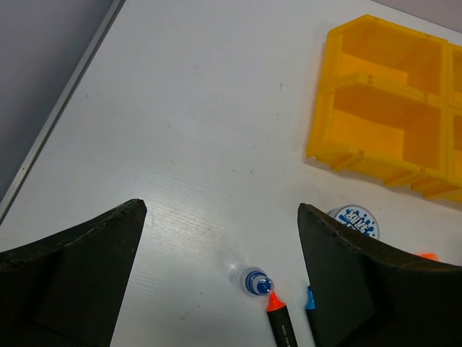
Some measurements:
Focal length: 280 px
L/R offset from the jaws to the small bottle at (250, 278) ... Right by 0.025 metres
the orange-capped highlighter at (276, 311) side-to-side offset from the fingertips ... Right by 0.065 metres
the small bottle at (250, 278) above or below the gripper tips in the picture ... Below
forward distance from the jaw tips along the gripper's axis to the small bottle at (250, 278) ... 0.018 metres
